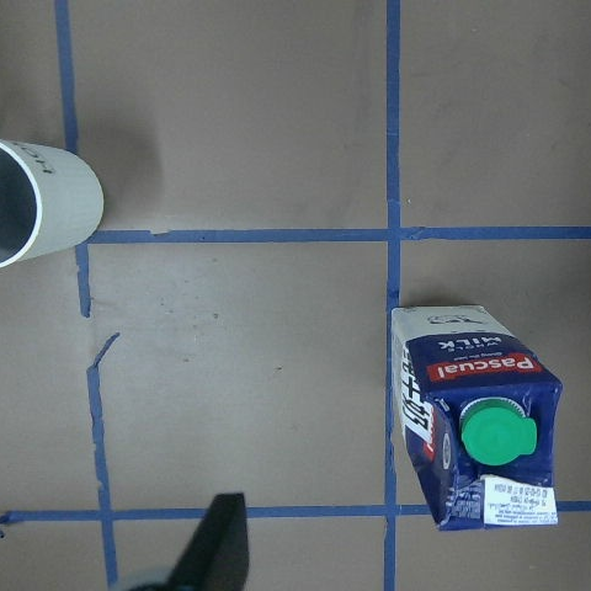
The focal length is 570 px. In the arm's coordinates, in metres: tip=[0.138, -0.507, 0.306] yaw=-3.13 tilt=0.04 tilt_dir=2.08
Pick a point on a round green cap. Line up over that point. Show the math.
Round green cap: at (499, 434)
Spot straight below the gripper: (383, 319)
Gap right in the picture ~ 0.050 m
Gap up in the picture ~ -0.025 m
Picture right, in the arm's axes = (cos(yaw), sin(yaw)) = (cos(-3.13), sin(-3.13)) = (-1.000, -0.012)
Picture up, in the arm's axes = (-sin(yaw), cos(yaw)) = (0.012, -1.000)
Move = gap right * picture right + gap up * picture up = 0.050 * (-1.000, -0.012) + (-0.025) * (0.012, -1.000) = (-0.050, 0.024) m
Goal = tip + move = (0.138, -0.507) + (-0.050, 0.024) = (0.088, -0.483) m
Distance to move = sqrt((-0.050)**2 + 0.024**2) = 0.055 m
Lined up already (within 0.02 m)? 0.055 >= 0.02, so no
